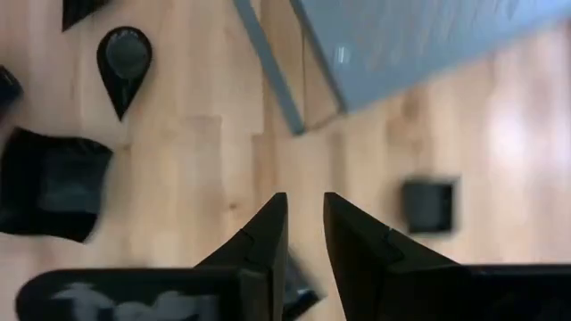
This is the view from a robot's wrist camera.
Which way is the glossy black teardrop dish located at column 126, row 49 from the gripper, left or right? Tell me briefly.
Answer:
I'd say left.
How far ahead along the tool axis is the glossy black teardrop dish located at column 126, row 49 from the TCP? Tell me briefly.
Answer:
Something like 20.5 centimetres.
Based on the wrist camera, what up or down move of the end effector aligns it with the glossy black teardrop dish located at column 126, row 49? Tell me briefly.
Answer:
5.9 centimetres up relative to the gripper axis.
